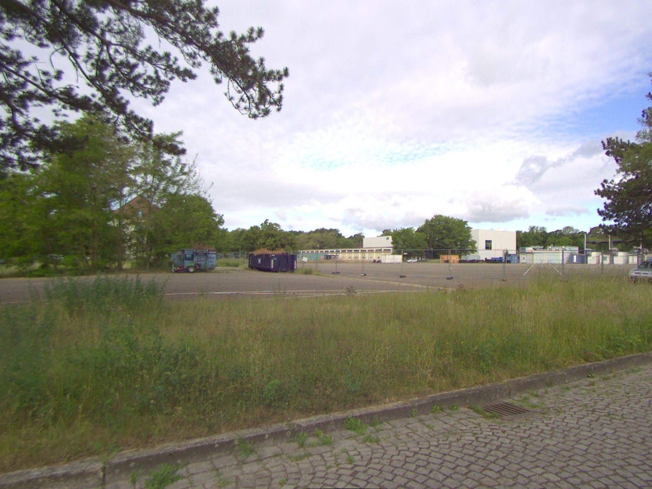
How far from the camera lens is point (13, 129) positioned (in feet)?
40.2

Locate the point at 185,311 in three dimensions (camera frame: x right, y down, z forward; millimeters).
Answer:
(-2798, 1276, 8145)

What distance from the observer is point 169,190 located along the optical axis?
28.8m

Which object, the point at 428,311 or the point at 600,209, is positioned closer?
the point at 428,311

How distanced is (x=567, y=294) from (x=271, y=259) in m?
28.0

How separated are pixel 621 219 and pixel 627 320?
2593cm

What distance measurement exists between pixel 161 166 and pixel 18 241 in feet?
31.7

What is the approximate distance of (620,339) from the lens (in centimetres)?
665

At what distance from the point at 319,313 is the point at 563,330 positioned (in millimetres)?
4363

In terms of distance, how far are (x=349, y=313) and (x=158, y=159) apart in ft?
83.6

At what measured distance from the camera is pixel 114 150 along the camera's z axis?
27362mm

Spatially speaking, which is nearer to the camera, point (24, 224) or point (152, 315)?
point (152, 315)

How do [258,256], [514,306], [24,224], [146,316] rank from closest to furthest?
[146,316]
[514,306]
[24,224]
[258,256]

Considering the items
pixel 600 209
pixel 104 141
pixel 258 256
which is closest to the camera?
pixel 104 141

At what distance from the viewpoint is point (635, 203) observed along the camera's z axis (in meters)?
26.7

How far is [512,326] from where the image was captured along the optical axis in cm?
678

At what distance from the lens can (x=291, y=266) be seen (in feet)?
119

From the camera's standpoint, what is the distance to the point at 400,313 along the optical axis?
796 cm

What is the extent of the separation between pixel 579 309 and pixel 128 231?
2981 centimetres

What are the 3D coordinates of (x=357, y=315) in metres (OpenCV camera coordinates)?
(0.61, 1.31, 7.67)

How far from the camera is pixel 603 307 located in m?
6.87

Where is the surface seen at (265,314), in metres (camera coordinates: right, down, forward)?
(-1.10, 1.25, 7.46)

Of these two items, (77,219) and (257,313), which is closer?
(257,313)
